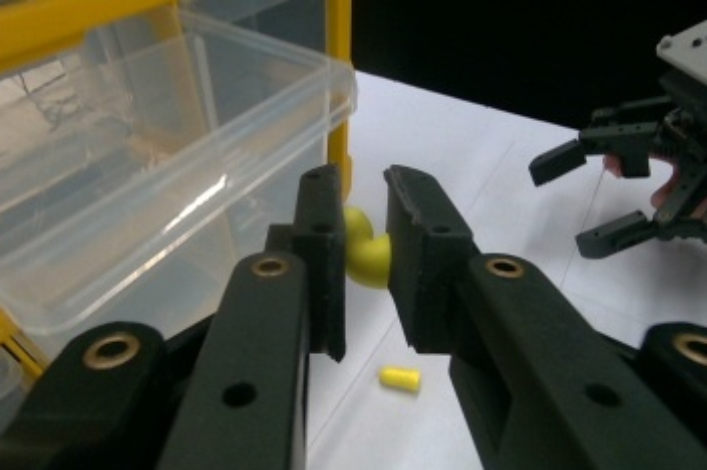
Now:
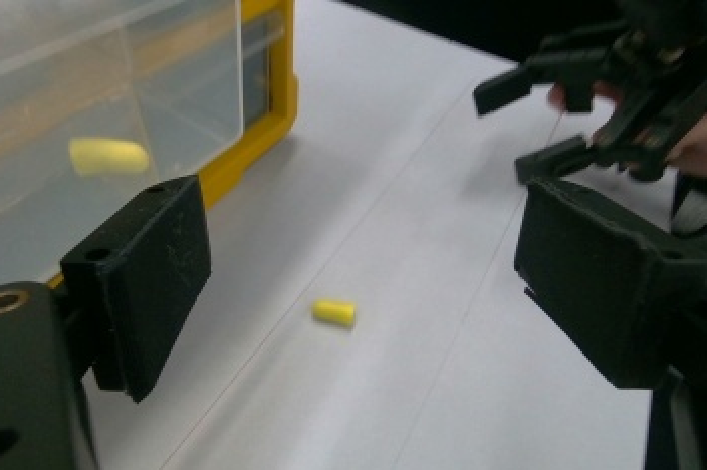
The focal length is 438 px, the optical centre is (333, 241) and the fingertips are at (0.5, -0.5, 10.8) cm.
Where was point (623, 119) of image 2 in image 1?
[682, 194]
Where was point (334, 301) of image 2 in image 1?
[399, 367]
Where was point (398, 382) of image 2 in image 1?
[467, 448]
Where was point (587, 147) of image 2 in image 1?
[648, 222]
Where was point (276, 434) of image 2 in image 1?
out of view
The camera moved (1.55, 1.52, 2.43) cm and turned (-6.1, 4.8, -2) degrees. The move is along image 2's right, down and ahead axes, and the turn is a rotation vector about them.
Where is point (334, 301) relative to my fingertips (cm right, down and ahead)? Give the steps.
Same point in image 1: (399, 367)
Lens distortion: small
Corrected for the turn = (399, 367) rotated by (6.1, -4.8, 2) degrees = (357, 318)
Disparity in x = 357 - 334 = 23 px
Pixels from centre = 357 - 333 = 24 px
Depth = (focal length * move right - pixels from centre * move ahead) / disparity = (438 * 1.55 - 24 * 2.43) / 23 = (678.9 - 58.32) / 23 = 620.58 / 23 = 27.0 cm
Right of the camera = (x - centre x) * depth / focal length = (334 - 333) * 27.0 / 438 = 0.1 cm
Down from the camera = (y - centre y) * depth / focal length = (301 - 241) * 27.0 / 438 = 3.7 cm
From the fingertips = (right, down, depth) - fingertips = (0.1, 3.7, 27.0) - (0.5, -0.5, 10.8) = (-0.4, 4.2, 16.2) cm
Is that point where the fingertips would close? no
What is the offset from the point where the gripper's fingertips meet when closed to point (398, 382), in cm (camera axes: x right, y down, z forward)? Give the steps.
Same point in image 1: (467, 448)
Lens distortion: small
Corrected for the turn = (467, 448) rotated by (6.1, -4.8, 2) degrees = (417, 394)
Disparity in x = 417 - 398 = 19 px
Pixels from centre = 417 - 333 = 84 px
Depth = (focal length * move right - pixels from centre * move ahead) / disparity = (438 * 1.55 - 84 * 2.43) / 19 = (678.9 - 204.12) / 19 = 474.78 / 19 = 25.0 cm
Right of the camera = (x - centre x) * depth / focal length = (398 - 333) * 25.0 / 438 = 3.7 cm
Down from the camera = (y - centre y) * depth / focal length = (382 - 241) * 25.0 / 438 = 8.0 cm
From the fingertips = (right, down, depth) - fingertips = (3.7, 8.0, 25.0) - (0.5, -0.5, 10.8) = (3.2, 8.5, 14.2) cm
Is that point where the fingertips would close? no
